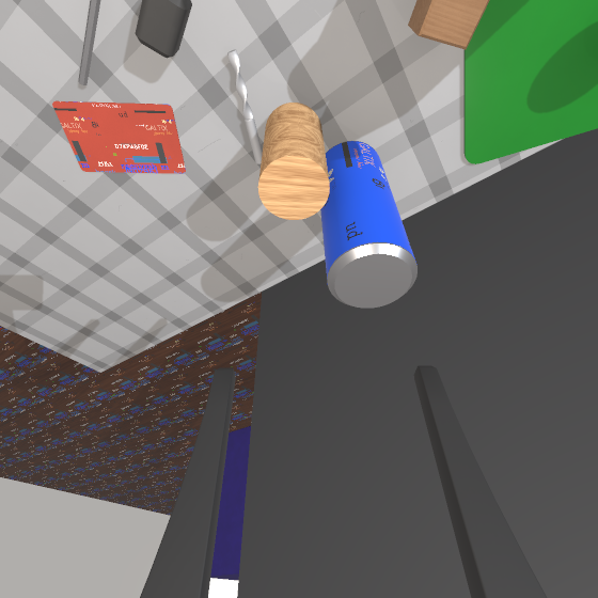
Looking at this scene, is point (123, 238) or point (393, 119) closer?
point (393, 119)

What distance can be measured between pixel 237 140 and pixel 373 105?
106mm

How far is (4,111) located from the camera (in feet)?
0.859

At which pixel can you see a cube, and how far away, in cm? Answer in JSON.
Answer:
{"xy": [447, 20], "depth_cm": 19.9}

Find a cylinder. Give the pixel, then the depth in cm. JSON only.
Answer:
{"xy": [294, 163], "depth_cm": 20.7}

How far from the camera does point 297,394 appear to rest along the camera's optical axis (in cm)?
76.1

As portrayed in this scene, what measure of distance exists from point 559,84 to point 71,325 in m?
0.542

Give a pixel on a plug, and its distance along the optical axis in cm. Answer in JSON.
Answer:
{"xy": [162, 25], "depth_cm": 20.5}

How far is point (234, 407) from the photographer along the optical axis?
2327mm

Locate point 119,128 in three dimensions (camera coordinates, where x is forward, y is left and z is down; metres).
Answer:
(0.271, 0.137, -0.130)

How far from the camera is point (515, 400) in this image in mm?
518

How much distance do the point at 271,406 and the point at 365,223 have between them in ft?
2.135

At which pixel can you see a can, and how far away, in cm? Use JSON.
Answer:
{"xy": [363, 231], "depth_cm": 20.0}

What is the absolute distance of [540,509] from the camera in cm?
43.6

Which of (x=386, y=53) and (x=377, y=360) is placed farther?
(x=377, y=360)

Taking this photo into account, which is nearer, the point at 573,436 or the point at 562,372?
the point at 573,436

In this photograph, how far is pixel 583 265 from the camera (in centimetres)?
57.1

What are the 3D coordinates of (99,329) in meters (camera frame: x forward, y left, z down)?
(0.455, 0.255, 0.039)

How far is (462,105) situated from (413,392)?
472mm

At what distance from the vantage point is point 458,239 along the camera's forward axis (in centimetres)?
74.5

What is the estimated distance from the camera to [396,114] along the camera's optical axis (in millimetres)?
267

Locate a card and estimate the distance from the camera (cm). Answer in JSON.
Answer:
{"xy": [122, 137], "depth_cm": 27.6}
